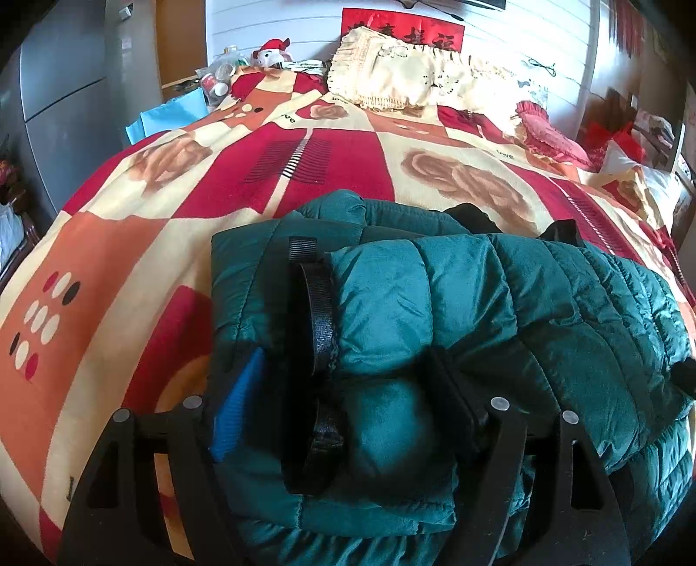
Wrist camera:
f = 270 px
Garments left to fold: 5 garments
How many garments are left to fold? There are 5 garments left to fold.
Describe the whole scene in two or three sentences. A dark green quilted garment lies folded on a bed, with black gripper jaws at the bottom of the view. The bedding has a bold pattern of red, orange and cream patches with roses and dots. Behind it are a cream ruffled pillow, a red sign and a white panelled wall.
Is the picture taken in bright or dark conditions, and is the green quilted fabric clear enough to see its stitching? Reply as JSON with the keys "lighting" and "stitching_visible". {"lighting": "bright", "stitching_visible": true}
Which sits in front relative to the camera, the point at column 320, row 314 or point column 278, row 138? the point at column 320, row 314
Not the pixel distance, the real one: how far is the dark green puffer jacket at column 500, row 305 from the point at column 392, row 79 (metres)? about 0.918m
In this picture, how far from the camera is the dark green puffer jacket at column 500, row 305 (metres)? about 0.104m
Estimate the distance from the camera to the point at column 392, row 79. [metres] about 0.694m
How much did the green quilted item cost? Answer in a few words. The photo can't tell.
